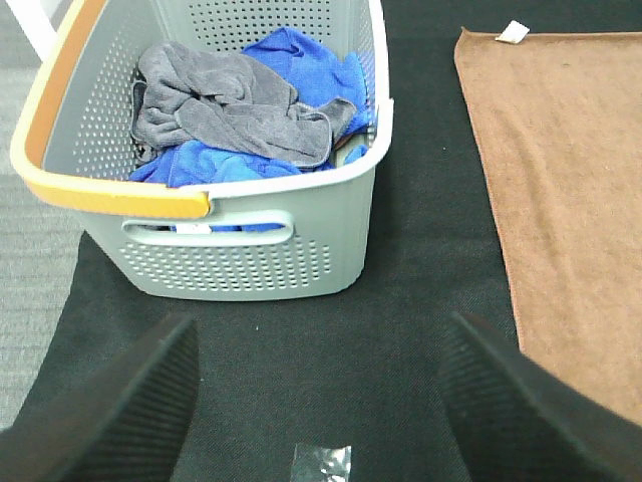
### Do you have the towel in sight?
yes

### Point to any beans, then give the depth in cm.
I can't spot any beans.

